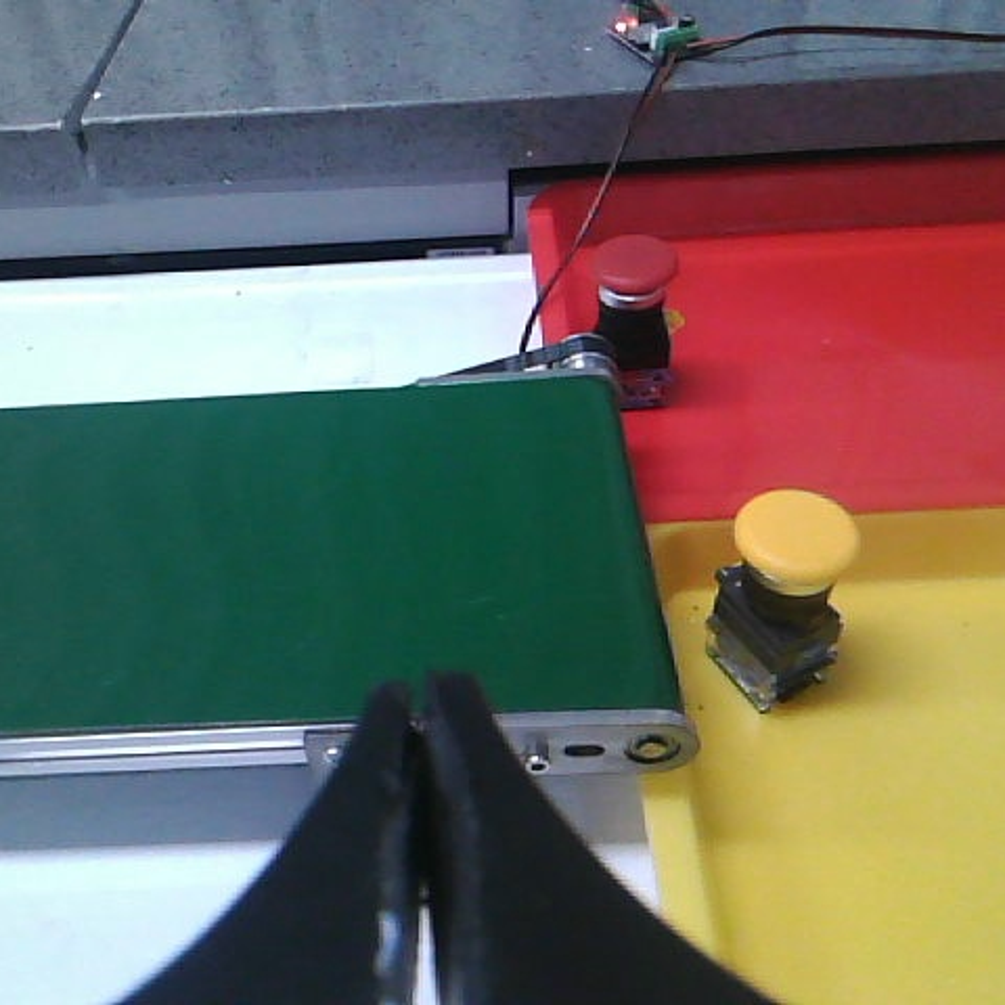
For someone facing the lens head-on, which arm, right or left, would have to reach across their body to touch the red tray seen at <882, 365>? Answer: Right
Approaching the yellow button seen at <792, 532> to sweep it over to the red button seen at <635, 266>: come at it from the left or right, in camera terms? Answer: Right
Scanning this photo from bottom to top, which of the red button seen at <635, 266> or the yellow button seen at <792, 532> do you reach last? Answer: The red button
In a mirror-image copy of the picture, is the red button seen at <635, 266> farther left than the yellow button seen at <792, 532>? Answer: No
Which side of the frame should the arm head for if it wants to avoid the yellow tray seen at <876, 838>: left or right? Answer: Left
